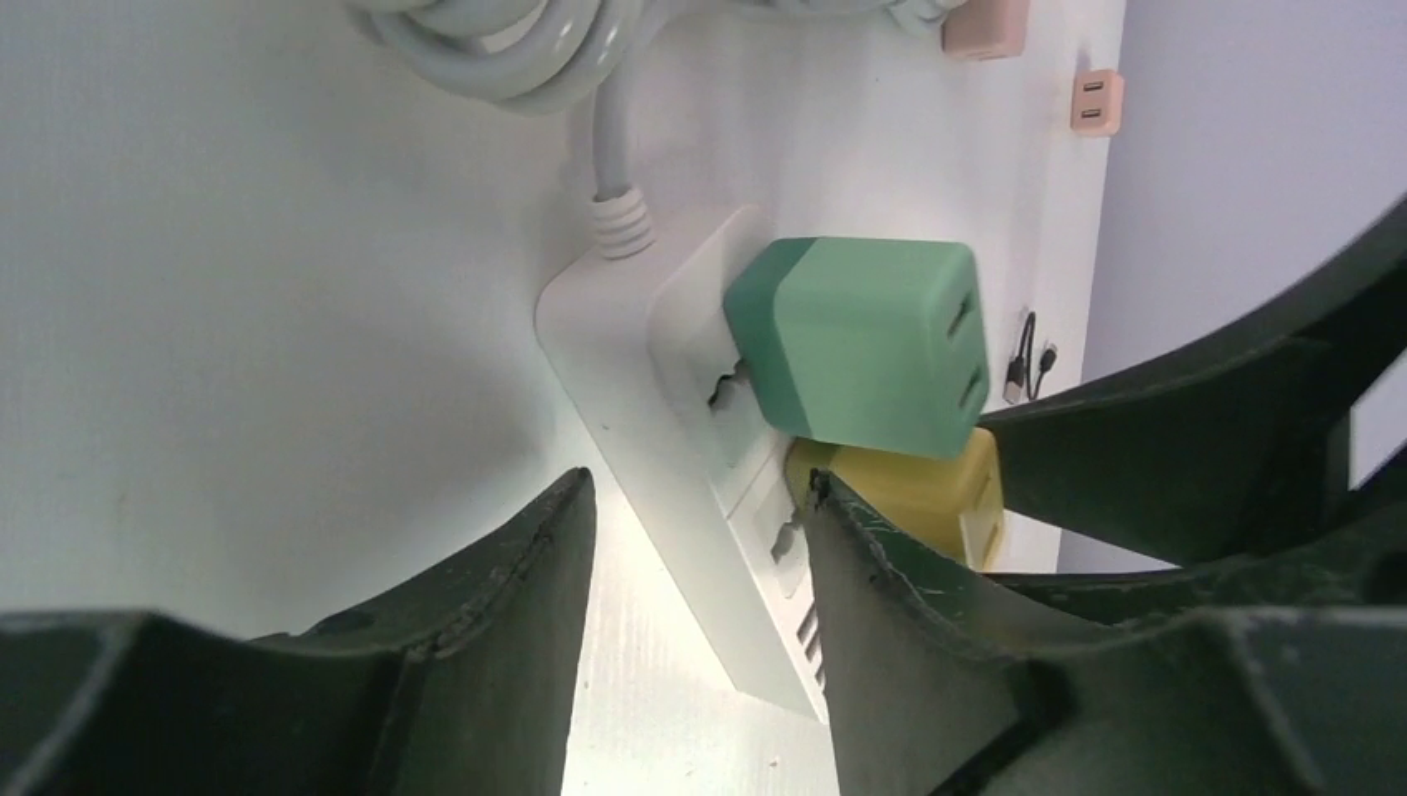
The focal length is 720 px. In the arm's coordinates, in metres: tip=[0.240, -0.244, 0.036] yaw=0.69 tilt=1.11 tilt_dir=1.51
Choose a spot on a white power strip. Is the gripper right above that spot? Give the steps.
White power strip: at (639, 400)
Where the gripper would land: (679, 480)
Gap right in the image ~ -0.007 m
Gap up in the image ~ 0.018 m
Image right, in the arm's axes = (cos(yaw), sin(yaw)) = (cos(0.69), sin(0.69)) = (0.771, 0.637)
Image up, in the arm's axes = (-sin(yaw), cos(yaw)) = (-0.637, 0.771)
Move = gap right * image right + gap up * image up = -0.007 * (0.771, 0.637) + 0.018 * (-0.637, 0.771) = (-0.017, 0.009) m
Goal = tip + move = (0.240, -0.244) + (-0.017, 0.009) = (0.223, -0.235) m
Distance to move = sqrt((-0.017)**2 + 0.009**2) = 0.019 m
Lined up (within 0.02 m)? 0.019 < 0.02, so yes
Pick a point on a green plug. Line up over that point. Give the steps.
Green plug: at (865, 347)
Where the gripper would land: (679, 480)
Gap right in the image ~ 0.010 m
Gap up in the image ~ 0.029 m
Image right, in the arm's axes = (cos(yaw), sin(yaw)) = (cos(0.69), sin(0.69)) = (0.771, 0.637)
Image up, in the arm's axes = (-sin(yaw), cos(yaw)) = (-0.637, 0.771)
Move = gap right * image right + gap up * image up = 0.010 * (0.771, 0.637) + 0.029 * (-0.637, 0.771) = (-0.011, 0.029) m
Goal = tip + move = (0.240, -0.244) + (-0.011, 0.029) = (0.229, -0.215) m
Distance to move = sqrt((-0.011)**2 + 0.029**2) = 0.031 m
Lined up already (within 0.02 m)? 0.031 >= 0.02, so no
